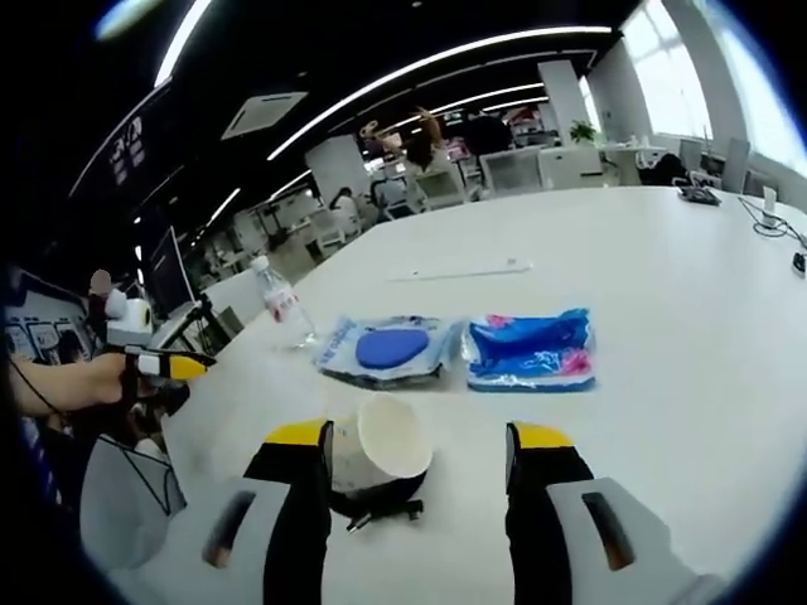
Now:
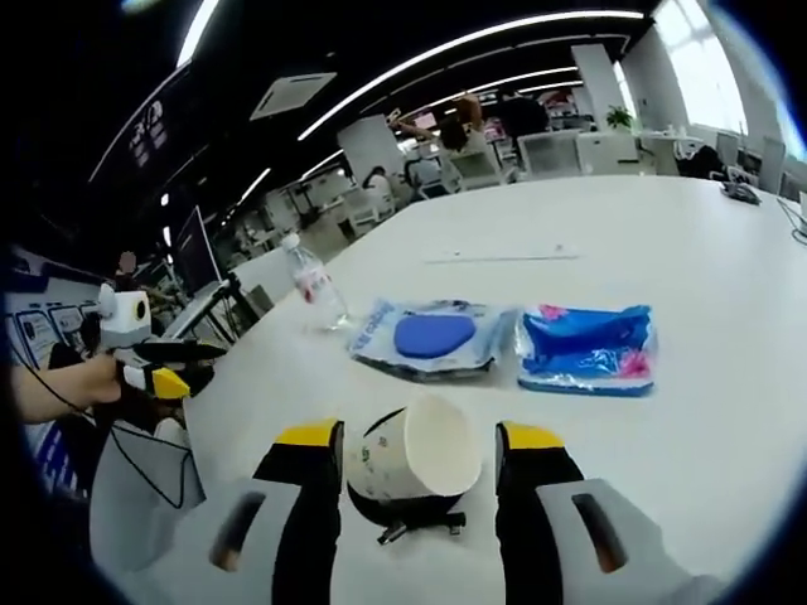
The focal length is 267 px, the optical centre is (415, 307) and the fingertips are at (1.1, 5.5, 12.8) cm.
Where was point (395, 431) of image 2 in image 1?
[352, 422]
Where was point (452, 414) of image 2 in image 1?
[401, 409]
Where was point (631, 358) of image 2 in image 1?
[573, 357]
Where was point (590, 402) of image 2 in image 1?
[534, 399]
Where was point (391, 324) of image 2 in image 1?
[353, 340]
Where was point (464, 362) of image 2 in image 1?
[418, 369]
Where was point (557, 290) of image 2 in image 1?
[507, 301]
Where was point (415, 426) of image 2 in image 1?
[368, 418]
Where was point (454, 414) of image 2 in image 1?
[404, 409]
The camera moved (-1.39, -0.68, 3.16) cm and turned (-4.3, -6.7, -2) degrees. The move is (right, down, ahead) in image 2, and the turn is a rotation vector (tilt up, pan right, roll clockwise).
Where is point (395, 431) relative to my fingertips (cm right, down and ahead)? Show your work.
Match in image 1: (352, 422)
Lens distortion: small
With the camera's turn undone = (352, 422) rotated by (4.3, 6.7, 2) degrees = (382, 395)
Disparity in y = 395 - 431 = -36 px
Pixels from centre = 395 - 307 = 88 px
Depth = (focal length × move down - pixels from centre × move ahead) / disparity = (267 × (-0.68) - 88 × 3.16) / (-36) = (-181.56 - 278.08) / (-36) = -459.64 / (-36) = 12.8 cm
Right of the camera ≈ -1.0 cm
Down from the camera ≈ 6.5 cm
Offset = (right, down, depth) - fingertips = (-1.0, 6.5, 12.8) - (1.1, 5.5, 12.8) = (-2.1, 1.0, 0.0) cm
Between the fingers? maybe
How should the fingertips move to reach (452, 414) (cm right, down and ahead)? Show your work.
Match in image 1: (401, 409)
Lens distortion: small
With the camera's turn undone = (401, 409) rotated by (4.3, 6.7, 2) degrees = (429, 387)
Disparity in y = 387 - 414 = -27 px
Pixels from centre = 387 - 307 = 80 px
Depth = (focal length × move down - pixels from centre × move ahead) / disparity = (267 × (-0.68) - 80 × 3.16) / (-27) = (-181.56 - 252.8) / (-27) = -434.36 / (-27) = 16.1 cm
Right of the camera ≈ 2.4 cm
Down from the camera ≈ 6.9 cm
Offset = (right, down, depth) - fingertips = (2.4, 6.9, 16.1) - (1.1, 5.5, 12.8) = (1.3, 1.4, 3.3) cm
Between the fingers? no
